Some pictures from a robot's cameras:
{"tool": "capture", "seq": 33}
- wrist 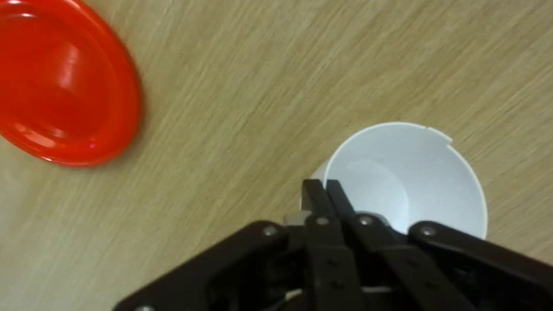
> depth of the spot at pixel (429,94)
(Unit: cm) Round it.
24cm
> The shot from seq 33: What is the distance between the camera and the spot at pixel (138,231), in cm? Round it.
33cm
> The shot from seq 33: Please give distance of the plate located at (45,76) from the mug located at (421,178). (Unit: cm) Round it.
25cm
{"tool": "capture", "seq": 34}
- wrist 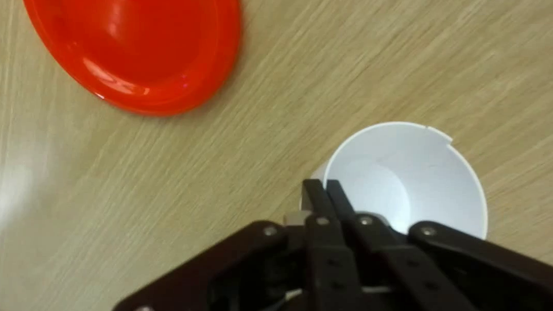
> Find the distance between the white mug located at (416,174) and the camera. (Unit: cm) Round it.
20cm
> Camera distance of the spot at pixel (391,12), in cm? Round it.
20cm
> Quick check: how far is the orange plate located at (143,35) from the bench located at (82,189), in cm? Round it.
17cm
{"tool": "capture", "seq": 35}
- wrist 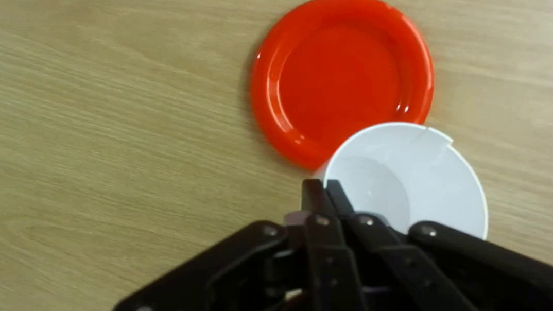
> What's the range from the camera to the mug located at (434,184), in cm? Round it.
20cm
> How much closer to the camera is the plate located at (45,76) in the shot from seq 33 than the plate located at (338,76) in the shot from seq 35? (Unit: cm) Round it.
4cm
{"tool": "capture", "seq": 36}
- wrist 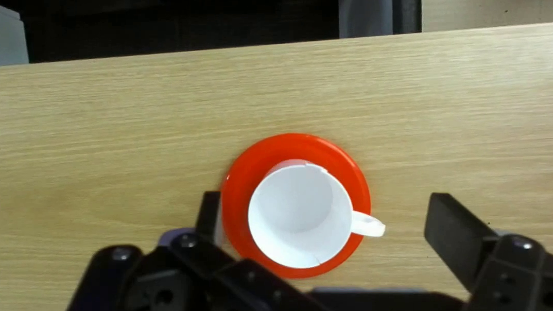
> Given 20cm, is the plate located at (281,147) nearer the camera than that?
No
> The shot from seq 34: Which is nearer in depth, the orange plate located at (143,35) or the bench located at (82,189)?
The orange plate
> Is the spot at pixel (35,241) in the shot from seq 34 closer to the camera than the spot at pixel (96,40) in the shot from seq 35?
No
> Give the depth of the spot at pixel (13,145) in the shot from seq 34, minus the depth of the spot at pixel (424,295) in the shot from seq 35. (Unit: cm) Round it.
23cm
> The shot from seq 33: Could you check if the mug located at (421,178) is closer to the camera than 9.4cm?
No
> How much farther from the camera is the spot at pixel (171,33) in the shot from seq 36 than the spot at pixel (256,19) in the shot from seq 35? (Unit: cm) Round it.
78cm
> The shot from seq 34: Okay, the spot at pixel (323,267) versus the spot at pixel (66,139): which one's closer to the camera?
The spot at pixel (323,267)
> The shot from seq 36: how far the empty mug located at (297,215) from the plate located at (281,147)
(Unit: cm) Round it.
6cm
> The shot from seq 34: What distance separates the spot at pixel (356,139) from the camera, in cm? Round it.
19cm
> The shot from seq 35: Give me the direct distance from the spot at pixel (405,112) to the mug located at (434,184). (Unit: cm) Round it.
10cm
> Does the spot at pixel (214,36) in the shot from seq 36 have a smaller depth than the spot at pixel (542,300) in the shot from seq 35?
No
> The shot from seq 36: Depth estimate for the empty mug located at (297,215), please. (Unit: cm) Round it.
34cm
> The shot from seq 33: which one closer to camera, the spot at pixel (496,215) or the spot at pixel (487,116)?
The spot at pixel (487,116)
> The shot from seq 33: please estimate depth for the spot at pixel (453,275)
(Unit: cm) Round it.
12cm
